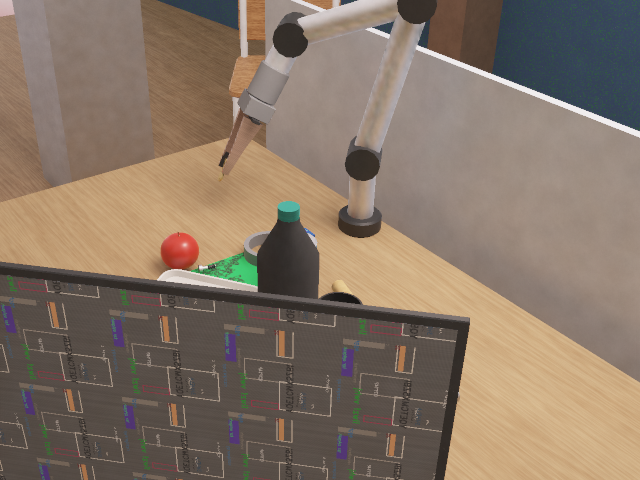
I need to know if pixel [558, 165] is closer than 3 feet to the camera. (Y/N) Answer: N.
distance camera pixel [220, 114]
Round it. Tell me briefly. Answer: Approximately 13 feet.
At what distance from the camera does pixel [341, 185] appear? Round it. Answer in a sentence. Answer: That's 6 feet.
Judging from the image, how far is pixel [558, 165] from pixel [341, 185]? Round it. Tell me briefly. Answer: Looks like 2 feet.
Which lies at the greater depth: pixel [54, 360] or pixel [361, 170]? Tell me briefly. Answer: Looks like pixel [361, 170].
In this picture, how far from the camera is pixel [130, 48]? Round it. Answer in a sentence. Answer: It's roughly 10 feet from the lens.
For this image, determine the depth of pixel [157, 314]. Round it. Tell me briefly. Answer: 2 feet from the camera.
